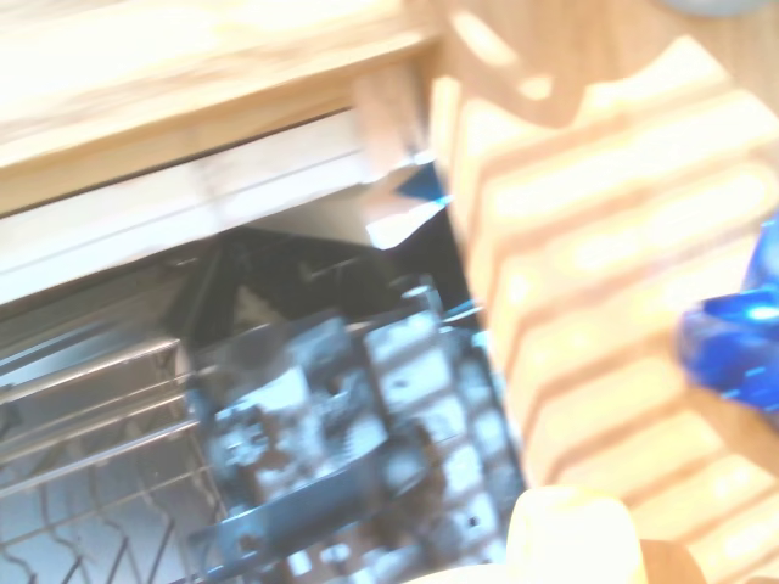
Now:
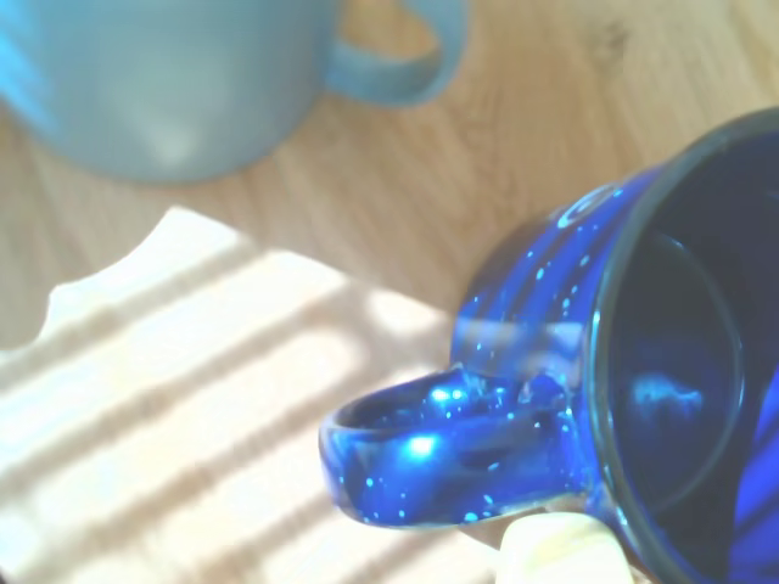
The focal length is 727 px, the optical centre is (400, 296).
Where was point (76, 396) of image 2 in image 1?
[587, 179]
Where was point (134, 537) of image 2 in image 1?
[604, 303]
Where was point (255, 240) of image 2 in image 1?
[727, 79]
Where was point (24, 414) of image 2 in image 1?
[551, 185]
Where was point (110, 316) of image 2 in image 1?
[620, 119]
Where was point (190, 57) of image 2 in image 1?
out of view
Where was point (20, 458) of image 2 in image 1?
[542, 220]
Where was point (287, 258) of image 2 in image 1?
[746, 100]
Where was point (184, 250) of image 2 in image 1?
[680, 74]
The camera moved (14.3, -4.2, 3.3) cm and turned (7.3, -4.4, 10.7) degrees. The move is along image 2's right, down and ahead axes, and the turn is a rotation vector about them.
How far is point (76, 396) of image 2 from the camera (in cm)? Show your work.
Same point in image 1: (587, 179)
Lens distortion: small
With the camera's turn undone = (587, 179) rotated by (-7.3, 4.4, -10.7) degrees = (627, 233)
Shift in x = 627 − 76 = 551 px
Pixels from centre = 627 − 400 = 227 px
Depth = (focal length × move right − pixels from centre × move ahead) / shift = (727 × 14.3 − 227 × 3.3) / 551 = (10396.1 − 749.1) / 551 = 9647 / 551 = 17.5 cm
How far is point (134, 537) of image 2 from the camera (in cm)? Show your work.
Same point in image 1: (604, 303)
Lens distortion: small
With the camera's turn undone = (604, 303) rotated by (-7.3, 4.4, -10.7) degrees = (673, 352)
Shift in x = 673 − 134 = 539 px
Pixels from centre = 673 − 400 = 273 px
Depth = (focal length × move right − pixels from centre × move ahead) / shift = (727 × 14.3 − 273 × 3.3) / 539 = (10396.1 − 900.9) / 539 = 9495.2 / 539 = 17.6 cm
